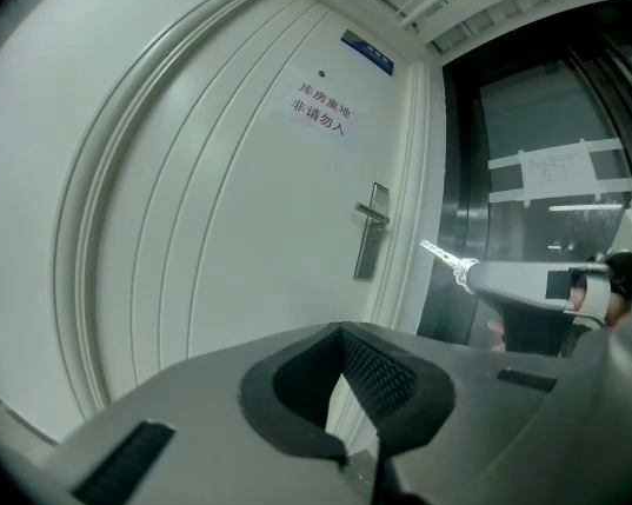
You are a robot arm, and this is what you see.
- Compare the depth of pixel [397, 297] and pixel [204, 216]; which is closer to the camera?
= pixel [204, 216]
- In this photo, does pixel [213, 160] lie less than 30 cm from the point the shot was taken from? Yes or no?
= No
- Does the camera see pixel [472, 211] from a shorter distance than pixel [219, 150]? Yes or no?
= No
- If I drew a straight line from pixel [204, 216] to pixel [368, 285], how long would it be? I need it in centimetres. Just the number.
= 53.1
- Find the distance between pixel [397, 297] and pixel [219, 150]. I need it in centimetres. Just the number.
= 70.3
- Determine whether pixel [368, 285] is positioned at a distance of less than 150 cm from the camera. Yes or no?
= Yes
